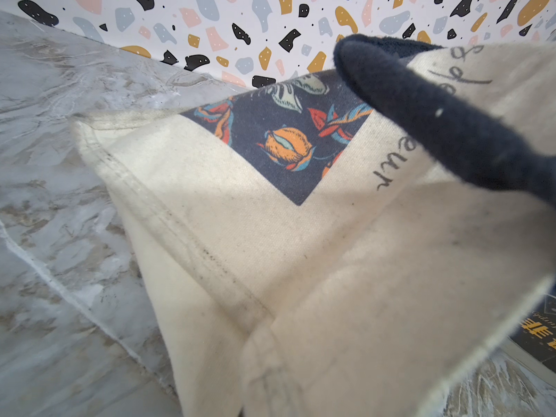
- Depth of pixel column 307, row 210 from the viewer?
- Close to 11.8 cm.
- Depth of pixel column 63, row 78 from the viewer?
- Close to 33.3 cm.
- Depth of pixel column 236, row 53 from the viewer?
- Close to 49.9 cm.
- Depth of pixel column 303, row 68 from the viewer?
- Close to 54.0 cm.
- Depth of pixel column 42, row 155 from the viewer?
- Close to 25.4 cm.
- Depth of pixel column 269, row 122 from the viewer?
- Close to 13.5 cm.
